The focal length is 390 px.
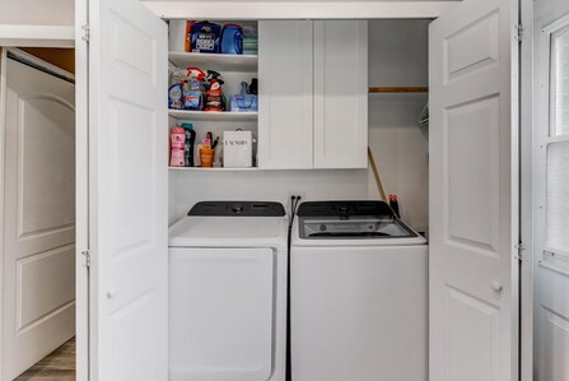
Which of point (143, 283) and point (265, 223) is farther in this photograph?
point (265, 223)

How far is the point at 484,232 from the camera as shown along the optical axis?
1.44m

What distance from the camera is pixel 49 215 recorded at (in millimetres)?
2794

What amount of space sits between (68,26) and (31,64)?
0.76 metres

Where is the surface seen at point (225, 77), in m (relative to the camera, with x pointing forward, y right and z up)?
(2.57, -0.38, 0.75)

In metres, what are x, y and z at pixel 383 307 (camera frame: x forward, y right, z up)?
(1.87, 0.48, -0.57)

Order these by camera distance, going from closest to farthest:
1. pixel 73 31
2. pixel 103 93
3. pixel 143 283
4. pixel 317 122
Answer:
pixel 103 93 < pixel 143 283 < pixel 73 31 < pixel 317 122

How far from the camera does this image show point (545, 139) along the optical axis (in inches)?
58.8

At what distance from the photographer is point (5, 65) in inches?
90.4

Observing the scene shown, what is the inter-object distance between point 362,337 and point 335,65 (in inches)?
60.8

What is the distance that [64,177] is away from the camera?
297 cm

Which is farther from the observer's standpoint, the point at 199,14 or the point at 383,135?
the point at 383,135

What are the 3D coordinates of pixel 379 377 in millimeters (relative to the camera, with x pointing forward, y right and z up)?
(1883, 468, -907)

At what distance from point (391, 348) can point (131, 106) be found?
1.59 meters

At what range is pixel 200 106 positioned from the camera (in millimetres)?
2339

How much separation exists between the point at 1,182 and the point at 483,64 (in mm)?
2556

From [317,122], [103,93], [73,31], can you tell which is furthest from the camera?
[317,122]

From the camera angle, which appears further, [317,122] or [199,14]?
[317,122]

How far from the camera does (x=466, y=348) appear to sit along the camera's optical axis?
1576 millimetres

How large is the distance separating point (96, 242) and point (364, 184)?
1.72 metres

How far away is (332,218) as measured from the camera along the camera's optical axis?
2.34 m

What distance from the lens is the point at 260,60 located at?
2312mm

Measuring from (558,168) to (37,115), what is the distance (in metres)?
2.97
